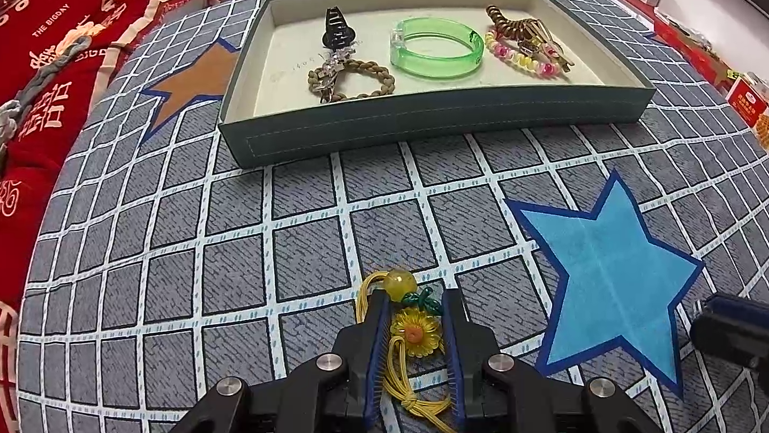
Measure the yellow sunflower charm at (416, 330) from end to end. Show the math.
Actual size ≈ 2.0 cm
Edges: (400, 310), (434, 351)
Size in pixels = √((434 - 400)² + (351 - 310)²) = 53 px
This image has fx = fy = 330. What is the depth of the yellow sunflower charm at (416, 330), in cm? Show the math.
Depth = focal length × actual size / size in pixels = 330 × 2.0 / 53 = 12.5 cm
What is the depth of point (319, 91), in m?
0.202
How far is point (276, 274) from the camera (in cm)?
13.8
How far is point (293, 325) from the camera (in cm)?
12.6
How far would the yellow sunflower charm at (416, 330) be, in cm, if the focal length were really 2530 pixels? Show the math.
Depth = focal length × actual size / size in pixels = 2530 × 2.0 / 53 = 95.5 cm
